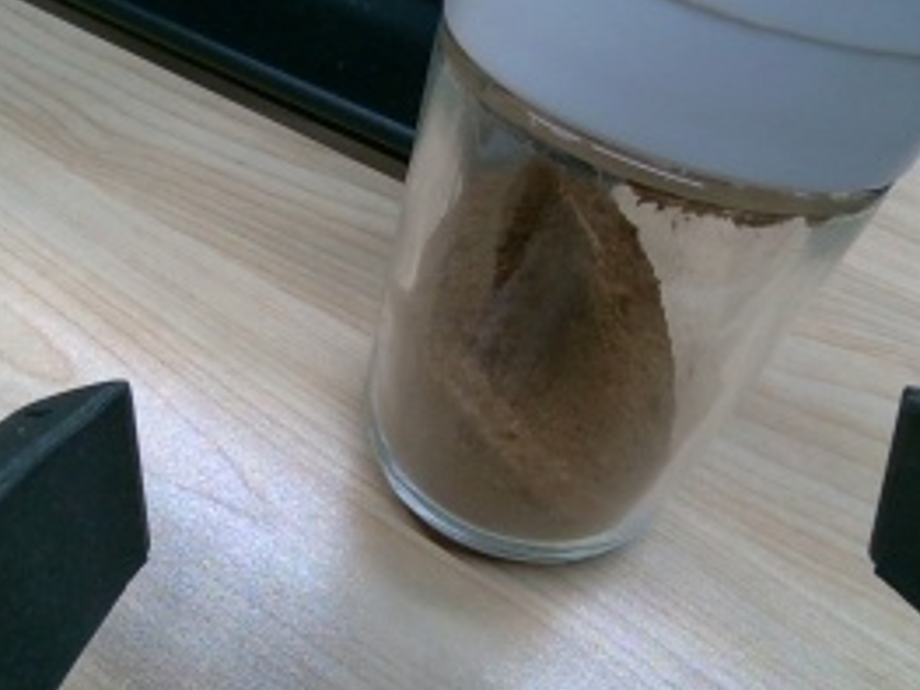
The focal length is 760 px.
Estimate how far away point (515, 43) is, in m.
0.08
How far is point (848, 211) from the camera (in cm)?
8.1
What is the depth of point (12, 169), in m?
0.18
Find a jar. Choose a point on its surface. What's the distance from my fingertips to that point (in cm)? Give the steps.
Where the fingertips would meet: pixel (499, 412), depth ≈ 11.2 cm
Jar: pixel (673, 127), depth ≈ 7.2 cm
Ahead = object depth - fingertip depth = 7.2 - 11.2 = -4.0 cm
Right of the fingertips ≈ 1.3 cm
Down from the fingertips ≈ -3.0 cm
Straight-line distance = sqrt(ahead^2 + right^2 + down^2) = sqrt((-4.0)^2 + 1.3^2 + (-3.0)^2) = 5.2 cm
